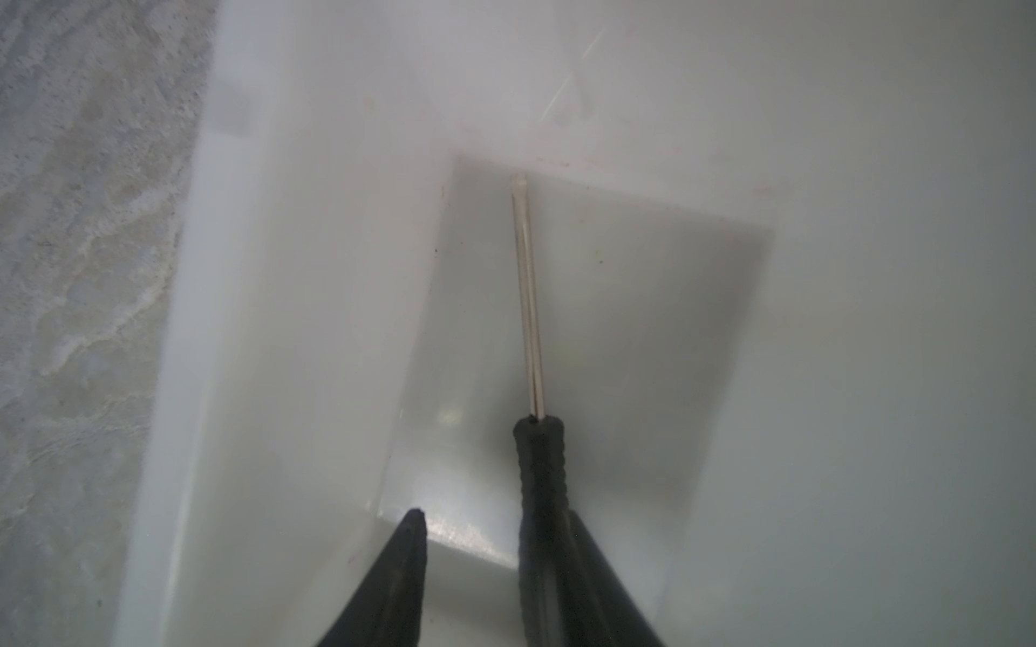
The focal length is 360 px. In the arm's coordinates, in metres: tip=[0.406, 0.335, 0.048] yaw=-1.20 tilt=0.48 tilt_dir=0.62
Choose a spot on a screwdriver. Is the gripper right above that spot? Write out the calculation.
Screwdriver: pixel (540, 466)
Where the gripper would land: (515, 481)
Error right in the image ≈ 0.009 m
Error up in the image ≈ 0.013 m
Image right, in the arm's axes = (cos(yaw), sin(yaw)) = (cos(-1.20), sin(-1.20)) = (0.362, -0.932)
Image up, in the arm's axes = (-sin(yaw), cos(yaw)) = (0.932, 0.362)
Move = error right × image right + error up × image up = 0.009 × (0.362, -0.932) + 0.013 × (0.932, 0.362) = (0.015, -0.004) m
New position = tip + move = (0.406, 0.335) + (0.015, -0.004) = (0.421, 0.331) m
Distance to move = √(0.015² + (-0.004)²) = 0.016 m
Lined up (within 0.02 m)? 0.016 < 0.02, so yes
